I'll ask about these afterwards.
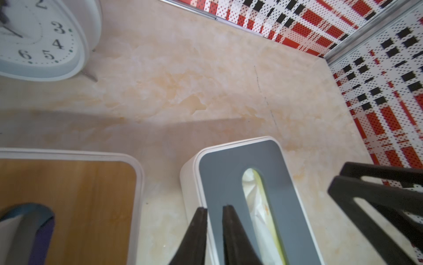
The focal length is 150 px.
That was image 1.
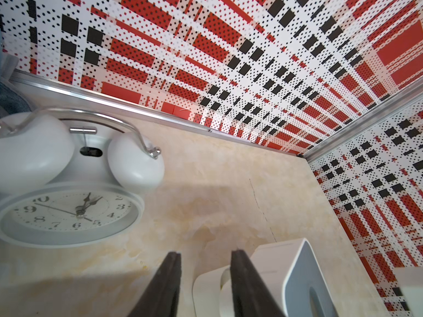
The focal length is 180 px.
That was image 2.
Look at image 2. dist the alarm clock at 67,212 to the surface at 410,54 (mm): 701
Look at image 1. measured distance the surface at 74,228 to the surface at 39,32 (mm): 148
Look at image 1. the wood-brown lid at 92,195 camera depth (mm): 101
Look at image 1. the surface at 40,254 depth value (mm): 87
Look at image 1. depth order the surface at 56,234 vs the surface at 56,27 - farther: surface at 56,27
